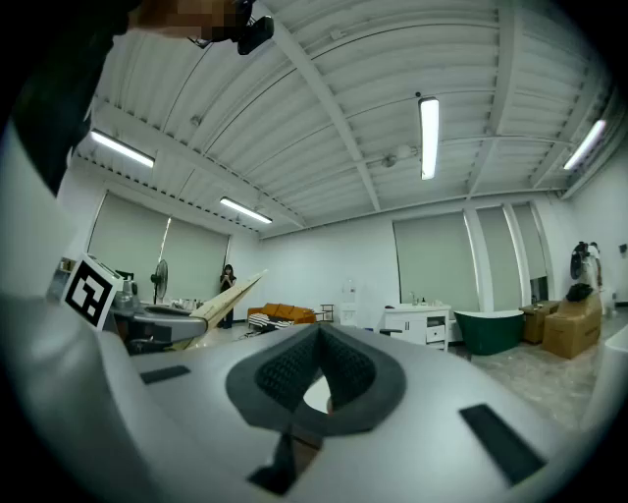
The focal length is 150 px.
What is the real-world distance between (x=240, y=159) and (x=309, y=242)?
8.547ft

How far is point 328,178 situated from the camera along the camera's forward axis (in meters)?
2.453

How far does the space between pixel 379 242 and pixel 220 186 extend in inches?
138.77

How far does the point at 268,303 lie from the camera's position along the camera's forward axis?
428.1 cm

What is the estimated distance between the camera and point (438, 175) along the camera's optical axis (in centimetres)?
203.7

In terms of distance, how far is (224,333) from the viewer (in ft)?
9.126

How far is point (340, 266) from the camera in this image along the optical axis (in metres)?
3.433

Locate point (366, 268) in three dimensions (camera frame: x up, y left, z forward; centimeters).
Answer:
(-41.2, -108.4, 312.3)

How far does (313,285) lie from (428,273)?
259.6 centimetres

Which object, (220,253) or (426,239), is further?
(220,253)

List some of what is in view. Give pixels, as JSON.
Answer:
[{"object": "tube", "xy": [226, 301]}]

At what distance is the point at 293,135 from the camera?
1.633 meters

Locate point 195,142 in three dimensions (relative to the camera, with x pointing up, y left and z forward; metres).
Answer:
(1.575, 1.782, 1.533)

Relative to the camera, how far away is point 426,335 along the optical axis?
1830mm

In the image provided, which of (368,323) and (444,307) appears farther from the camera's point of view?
(368,323)

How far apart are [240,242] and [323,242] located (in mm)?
2714

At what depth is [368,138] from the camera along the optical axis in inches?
63.93

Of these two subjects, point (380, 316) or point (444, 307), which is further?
point (380, 316)
